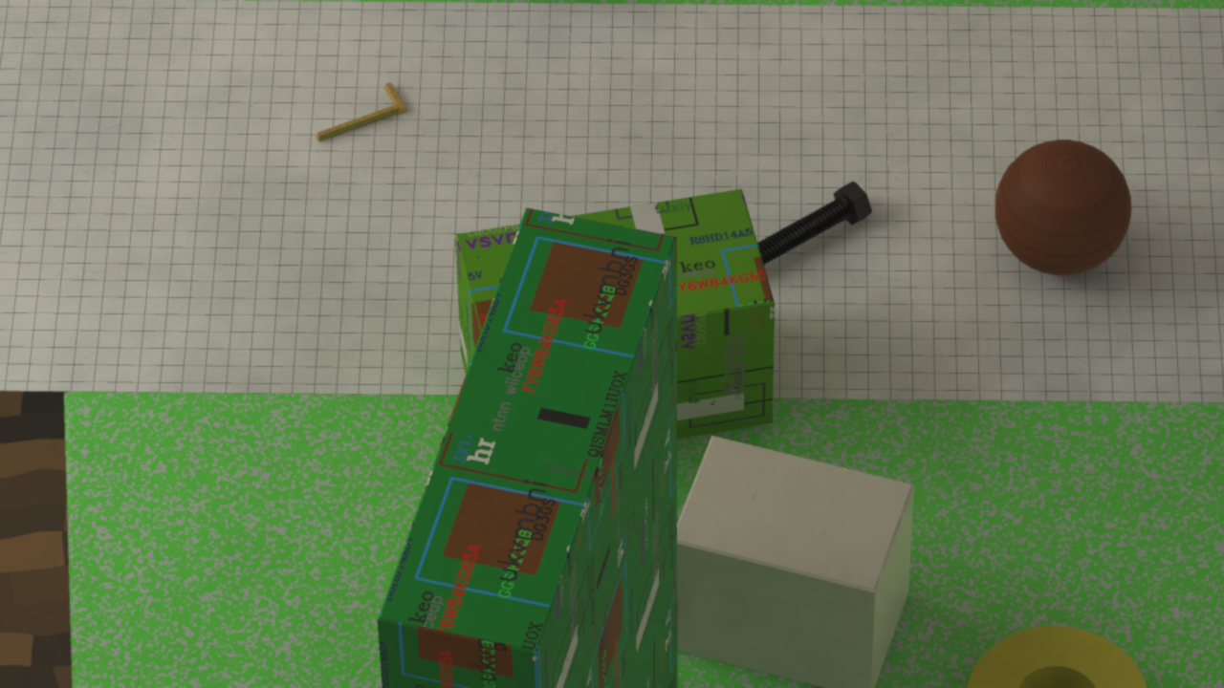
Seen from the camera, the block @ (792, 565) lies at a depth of 2.10 metres.
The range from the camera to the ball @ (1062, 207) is 2.24 metres.
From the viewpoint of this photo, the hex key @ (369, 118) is 2.34 metres away.
